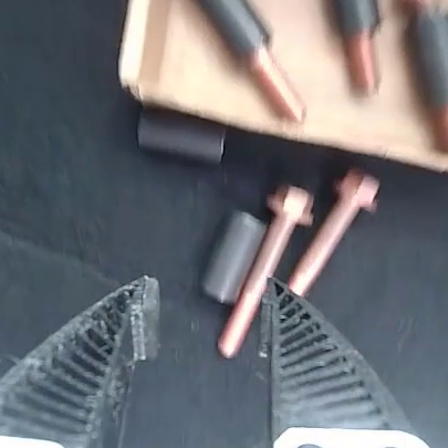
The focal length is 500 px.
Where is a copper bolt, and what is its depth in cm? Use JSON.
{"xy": [291, 202], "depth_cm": 21.4}
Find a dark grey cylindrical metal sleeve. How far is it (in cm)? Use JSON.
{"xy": [235, 251], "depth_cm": 21.9}
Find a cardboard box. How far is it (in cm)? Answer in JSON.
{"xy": [176, 64], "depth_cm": 21.8}
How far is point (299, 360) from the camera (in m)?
0.099
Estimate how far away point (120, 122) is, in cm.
23.3
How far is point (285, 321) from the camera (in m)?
0.111
